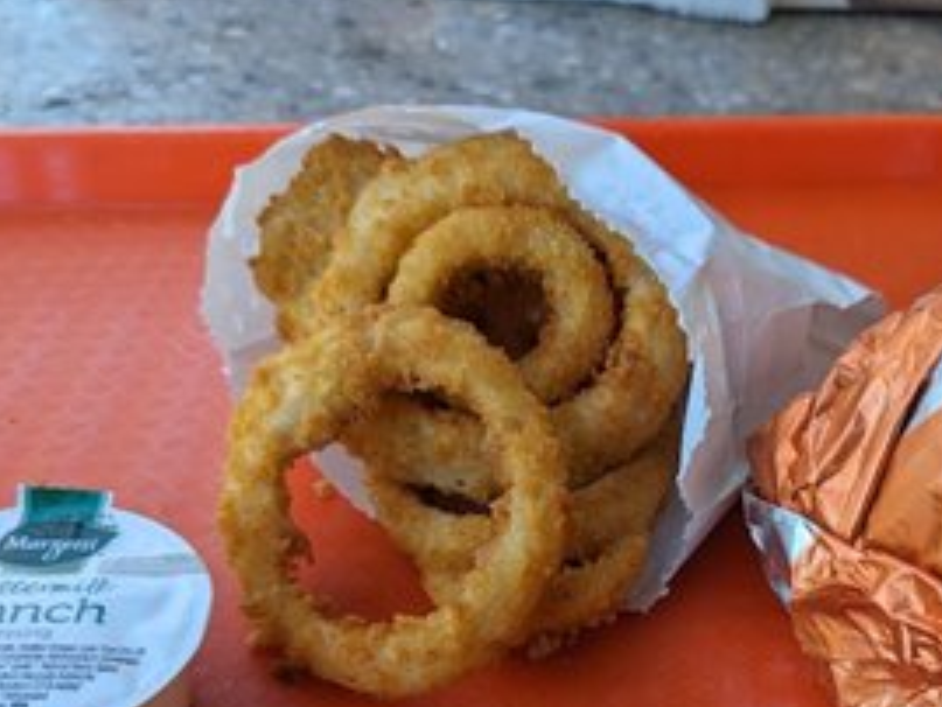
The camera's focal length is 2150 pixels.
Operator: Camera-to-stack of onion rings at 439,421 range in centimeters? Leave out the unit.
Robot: 40.4
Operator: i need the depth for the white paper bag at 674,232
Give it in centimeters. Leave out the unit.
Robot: 43.5
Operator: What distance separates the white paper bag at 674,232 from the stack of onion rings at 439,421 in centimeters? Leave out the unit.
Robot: 6.8
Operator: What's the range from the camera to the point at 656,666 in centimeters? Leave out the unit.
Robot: 40.1
